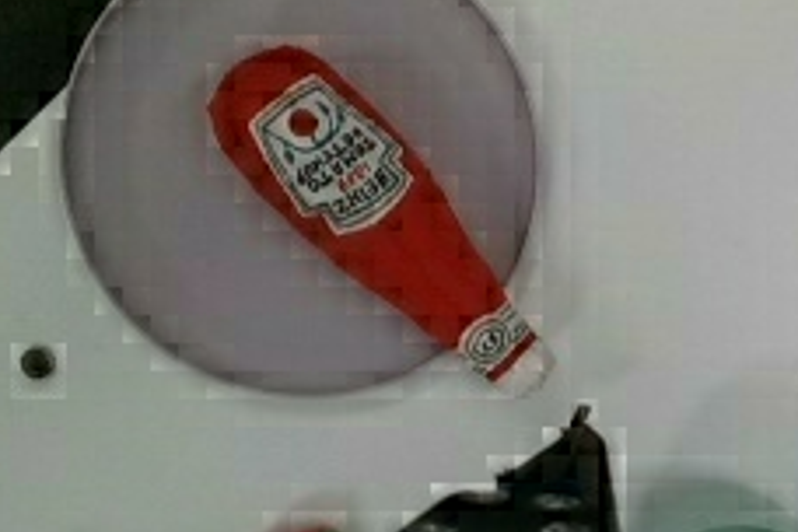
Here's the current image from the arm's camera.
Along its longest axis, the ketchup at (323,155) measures 21.9 centimetres.
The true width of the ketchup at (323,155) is 6.0 centimetres.
